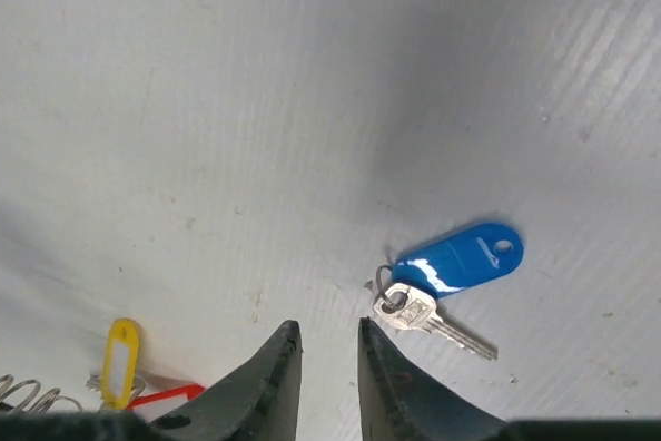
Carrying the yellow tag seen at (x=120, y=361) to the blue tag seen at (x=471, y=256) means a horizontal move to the right in the frame.
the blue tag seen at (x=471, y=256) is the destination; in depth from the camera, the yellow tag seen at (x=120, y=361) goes closer
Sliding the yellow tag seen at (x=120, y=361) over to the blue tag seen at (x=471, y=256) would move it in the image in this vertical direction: up.
